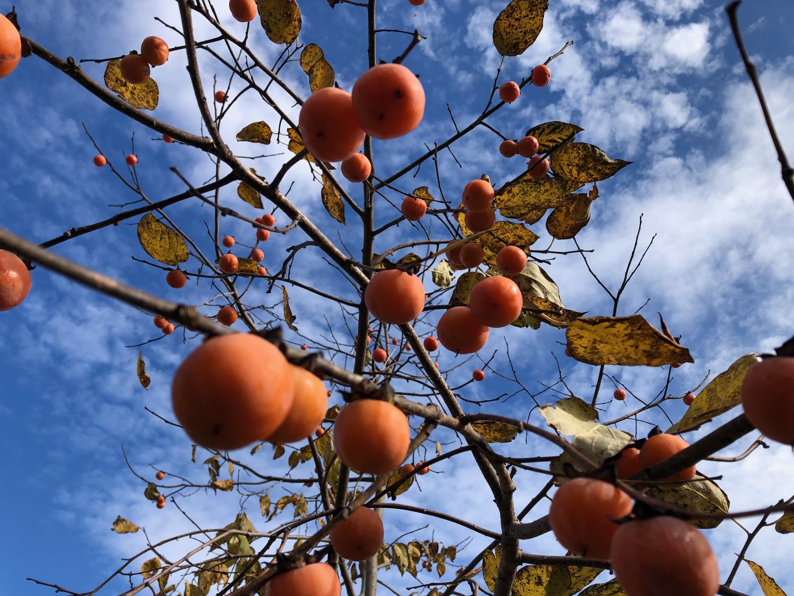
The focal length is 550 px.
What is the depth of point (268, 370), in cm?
30.4
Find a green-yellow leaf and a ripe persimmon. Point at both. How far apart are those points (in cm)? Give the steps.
Green-yellow leaf: at (622, 341), depth ≈ 46.5 cm
Ripe persimmon: at (232, 392), depth ≈ 29.5 cm
Difference in the image plane ≈ 27.8 cm
Depth difference = 46.5 - 29.5 = 17.0 cm
Total distance = √(difference in the image plane² + depth difference²) = √(27.8² + 17.0²) = 32.6 cm
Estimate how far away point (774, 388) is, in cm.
33.5
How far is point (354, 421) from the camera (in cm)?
37.1
